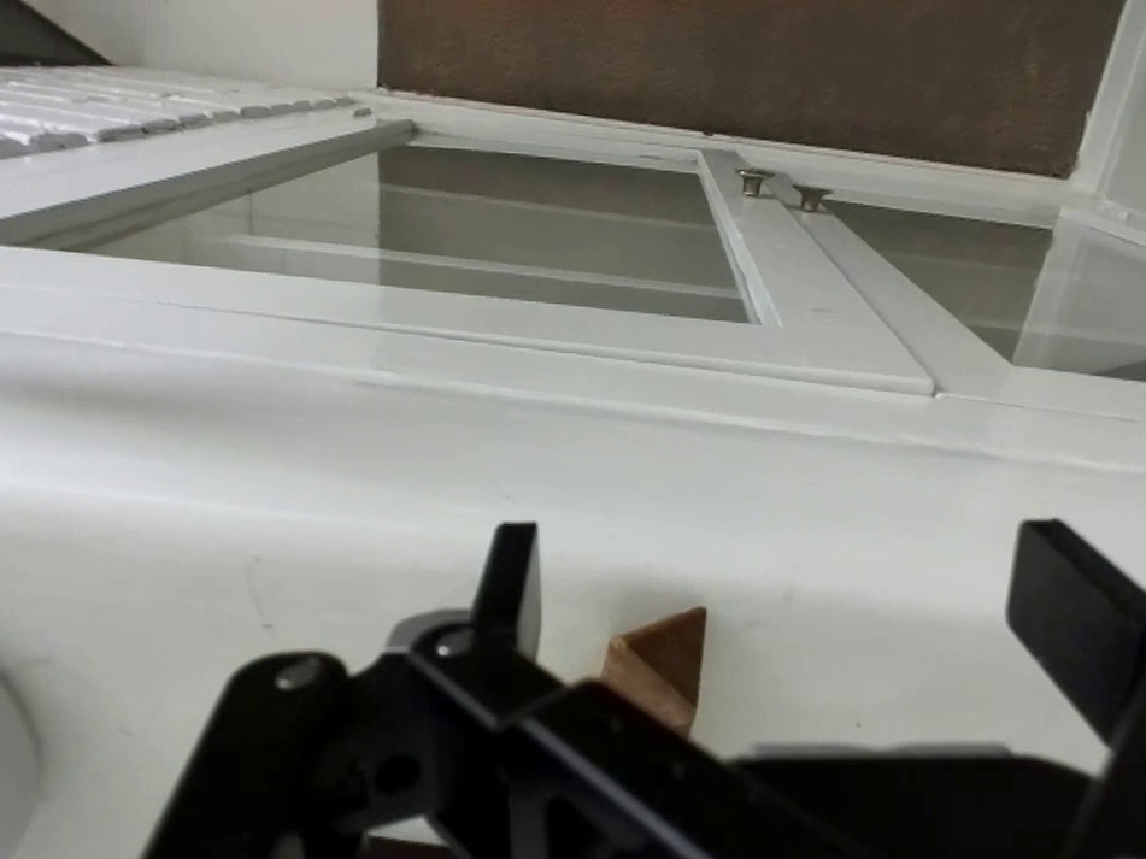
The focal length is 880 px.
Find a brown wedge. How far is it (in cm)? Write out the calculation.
Pixel: (664, 662)
Endpoints: (603, 661), (700, 672)
Span in pixels = sqrt((700 - 603)**2 + (672 - 661)**2) = 98 px
Actual span ~ 2.2 cm
Depth = focal length * actual span / span in pixels = 880 * 2.2 / 98 = 19.8 cm
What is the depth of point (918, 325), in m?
0.44
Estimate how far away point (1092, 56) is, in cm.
128.0
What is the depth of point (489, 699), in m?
0.10
